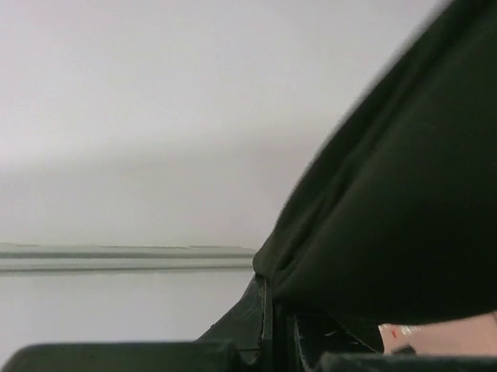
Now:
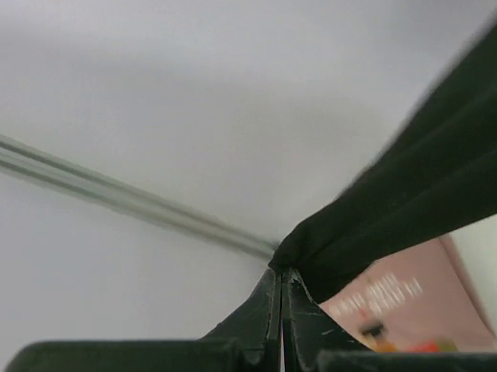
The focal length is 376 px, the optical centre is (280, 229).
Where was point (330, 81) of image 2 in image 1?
[305, 111]
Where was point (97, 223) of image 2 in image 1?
[124, 295]
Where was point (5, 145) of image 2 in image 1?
[26, 254]
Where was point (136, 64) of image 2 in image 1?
[104, 163]
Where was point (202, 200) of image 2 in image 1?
[219, 239]
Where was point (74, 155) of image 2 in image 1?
[87, 241]
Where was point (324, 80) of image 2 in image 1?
[299, 113]
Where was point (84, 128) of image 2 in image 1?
[85, 221]
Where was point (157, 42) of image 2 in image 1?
[113, 141]
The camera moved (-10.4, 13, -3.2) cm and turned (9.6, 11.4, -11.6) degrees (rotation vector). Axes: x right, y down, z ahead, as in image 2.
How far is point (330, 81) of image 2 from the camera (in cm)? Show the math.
Same point in image 1: (305, 111)
Lens distortion: small
With the camera's turn undone = (305, 111) rotated by (-9.6, -11.4, 11.6) degrees = (247, 177)
Disparity in y = 177 - 81 = 96 px
Pixels from centre = 177 - 229 = -52 px
Depth = (focal length * move down - pixels from centre * move ahead) / disparity = (376 * 13 - (-52) * (-3.2)) / 96 = (4888 - 166.4) / 96 = 4721.6 / 96 = 49.2 cm
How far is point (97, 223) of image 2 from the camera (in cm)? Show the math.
Same point in image 1: (124, 295)
Lens distortion: small
With the camera's turn undone = (124, 295) rotated by (-9.6, -11.4, 11.6) degrees = (-1, 327)
Disparity in y = 327 - 223 = 104 px
Pixels from centre = 327 - 229 = 98 px
Depth = (focal length * move down - pixels from centre * move ahead) / disparity = (376 * 13 - 98 * (-3.2)) / 104 = (4888 - (-313.6)) / 104 = 5201.6 / 104 = 50.0 cm
